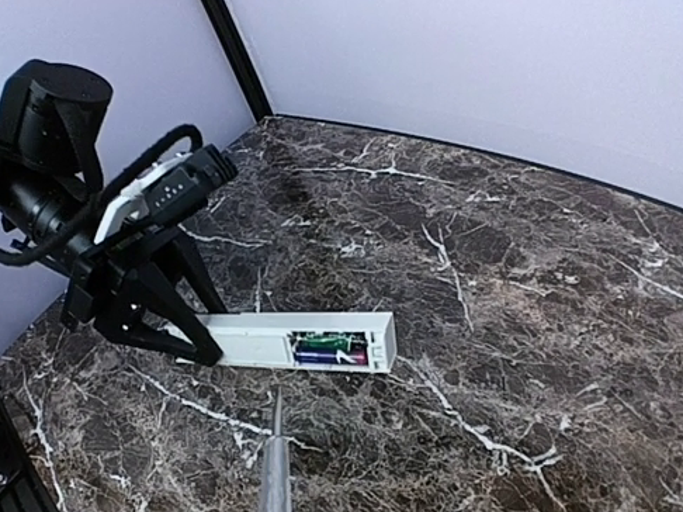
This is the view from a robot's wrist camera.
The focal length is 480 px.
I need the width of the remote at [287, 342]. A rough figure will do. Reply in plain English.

The remote at [287, 342]: about 3 cm.

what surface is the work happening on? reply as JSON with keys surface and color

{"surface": "marble-patterned tabletop", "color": "dark brown-grey with white veins"}

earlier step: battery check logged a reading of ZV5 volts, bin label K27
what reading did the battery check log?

ZV5 volts

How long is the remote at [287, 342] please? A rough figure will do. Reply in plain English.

Estimated 11 cm.

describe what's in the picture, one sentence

A black robot gripper holds a white remote-like device with its battery compartment open and batteries visible, over a dark veined surface, with a thin metal tool tip in front.

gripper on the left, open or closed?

closed on the white object

